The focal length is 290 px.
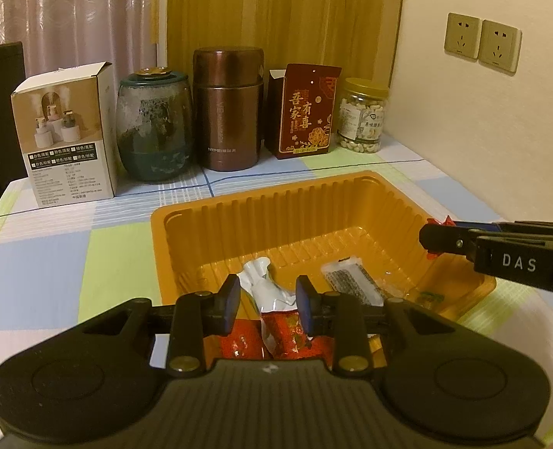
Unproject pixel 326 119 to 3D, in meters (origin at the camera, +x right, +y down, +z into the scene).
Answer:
(0.089, -0.185, 0.484)

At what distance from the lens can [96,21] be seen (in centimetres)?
79.1

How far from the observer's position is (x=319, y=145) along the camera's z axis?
1.676ft

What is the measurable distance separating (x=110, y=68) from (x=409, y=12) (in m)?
0.618

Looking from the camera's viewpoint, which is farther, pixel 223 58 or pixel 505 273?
pixel 223 58

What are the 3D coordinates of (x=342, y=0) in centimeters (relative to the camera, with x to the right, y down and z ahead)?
(13.4, -43.7, 43.2)

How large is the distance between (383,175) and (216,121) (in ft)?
0.979

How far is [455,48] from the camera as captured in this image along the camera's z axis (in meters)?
0.406

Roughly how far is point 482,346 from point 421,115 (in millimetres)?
624

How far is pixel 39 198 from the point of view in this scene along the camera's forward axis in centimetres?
31.7

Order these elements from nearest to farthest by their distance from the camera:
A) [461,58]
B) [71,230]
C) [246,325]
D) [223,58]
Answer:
1. [246,325]
2. [71,230]
3. [223,58]
4. [461,58]

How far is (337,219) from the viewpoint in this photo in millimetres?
346

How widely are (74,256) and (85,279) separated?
0.141 ft

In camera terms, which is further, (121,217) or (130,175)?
(130,175)

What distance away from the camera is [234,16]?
1.283ft

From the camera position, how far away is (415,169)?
20.41 inches

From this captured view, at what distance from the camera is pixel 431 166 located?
21.27 inches
